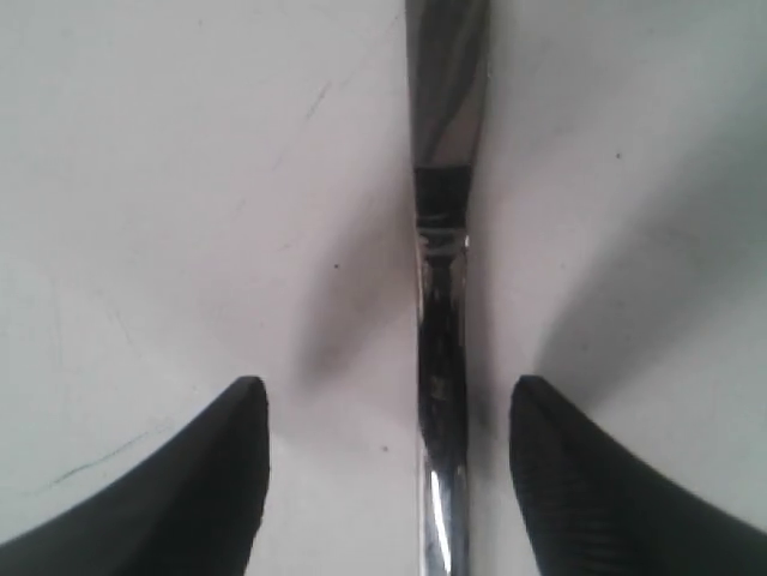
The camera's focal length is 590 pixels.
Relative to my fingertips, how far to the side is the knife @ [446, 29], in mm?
11 mm to the right.
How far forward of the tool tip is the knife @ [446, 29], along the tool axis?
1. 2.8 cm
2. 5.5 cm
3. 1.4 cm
1
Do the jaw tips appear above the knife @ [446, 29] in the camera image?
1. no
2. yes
1
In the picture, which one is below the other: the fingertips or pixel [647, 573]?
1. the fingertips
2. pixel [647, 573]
2
